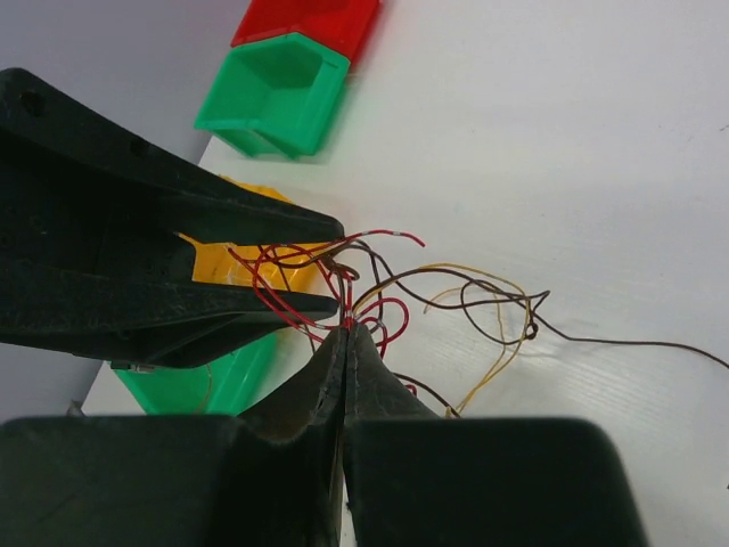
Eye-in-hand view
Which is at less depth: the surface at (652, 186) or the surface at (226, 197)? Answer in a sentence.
Looking at the surface at (652, 186) and the surface at (226, 197), what sits nearer the lens is the surface at (226, 197).
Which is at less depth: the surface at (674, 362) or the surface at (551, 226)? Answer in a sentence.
Looking at the surface at (674, 362) and the surface at (551, 226), what sits nearer the lens is the surface at (674, 362).
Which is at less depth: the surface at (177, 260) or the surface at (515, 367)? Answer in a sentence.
Looking at the surface at (177, 260) and the surface at (515, 367), what sits nearer the lens is the surface at (177, 260).
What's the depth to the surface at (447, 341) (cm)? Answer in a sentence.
In camera coordinates, the surface at (447, 341) has a depth of 35.3 centimeters.
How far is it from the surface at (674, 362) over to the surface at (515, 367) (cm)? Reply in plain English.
Straight-line distance, the surface at (674, 362) to the surface at (515, 367): 9.5 centimeters.
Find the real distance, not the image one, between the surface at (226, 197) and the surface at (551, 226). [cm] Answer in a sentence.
The distance separating the surface at (226, 197) and the surface at (551, 226) is roughly 24.8 centimeters.
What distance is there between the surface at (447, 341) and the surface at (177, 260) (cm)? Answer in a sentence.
The distance from the surface at (447, 341) to the surface at (177, 260) is 21.9 centimeters.
